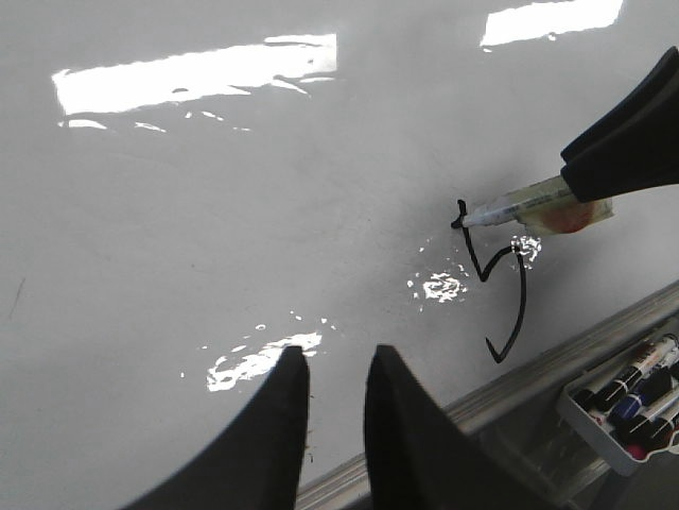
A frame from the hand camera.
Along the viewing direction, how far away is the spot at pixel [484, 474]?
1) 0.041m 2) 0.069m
2) 0.069m
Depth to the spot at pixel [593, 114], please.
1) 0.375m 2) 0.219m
1) 0.375m
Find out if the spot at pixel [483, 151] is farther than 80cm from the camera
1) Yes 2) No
2) No
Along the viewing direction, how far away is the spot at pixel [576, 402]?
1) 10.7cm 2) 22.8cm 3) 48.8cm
3) 48.8cm
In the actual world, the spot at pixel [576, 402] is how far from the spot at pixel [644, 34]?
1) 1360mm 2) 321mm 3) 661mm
2) 321mm
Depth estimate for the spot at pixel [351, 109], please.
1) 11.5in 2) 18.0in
1) 11.5in
